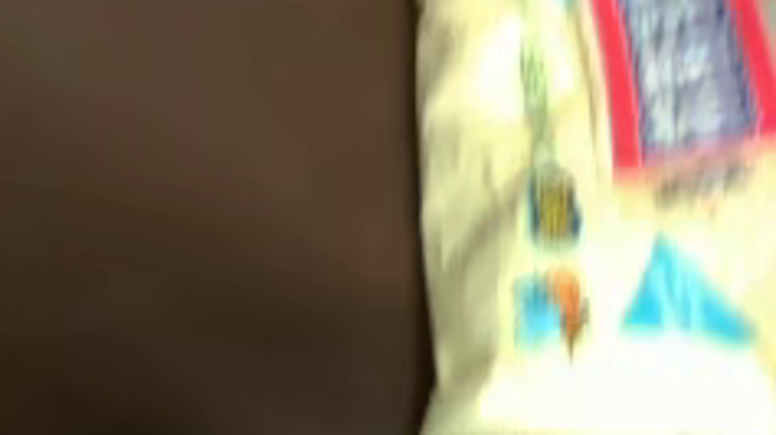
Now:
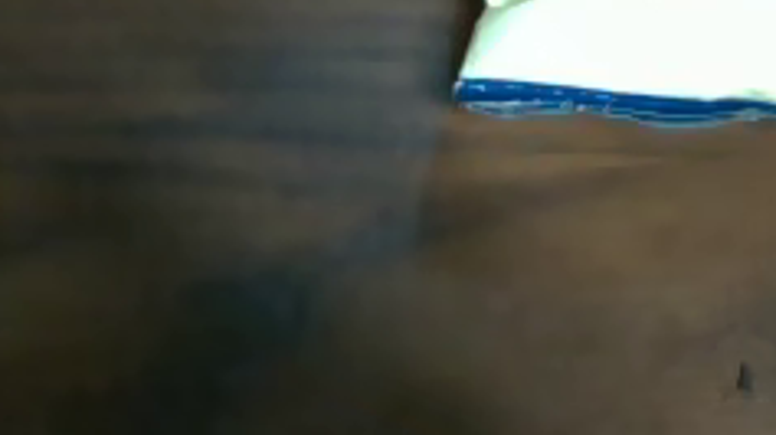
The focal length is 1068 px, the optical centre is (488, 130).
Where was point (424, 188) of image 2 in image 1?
out of view
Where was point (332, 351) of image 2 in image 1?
out of view
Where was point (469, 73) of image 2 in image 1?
out of view
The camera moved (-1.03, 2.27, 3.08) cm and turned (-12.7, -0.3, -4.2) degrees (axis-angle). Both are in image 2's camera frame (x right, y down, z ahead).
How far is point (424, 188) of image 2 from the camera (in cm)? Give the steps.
In image 1: out of view, so can't triangulate
Depth by eye ≈ 19.0 cm
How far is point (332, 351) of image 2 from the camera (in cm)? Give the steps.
In image 1: out of view, so can't triangulate
Depth by eye ≈ 17.4 cm
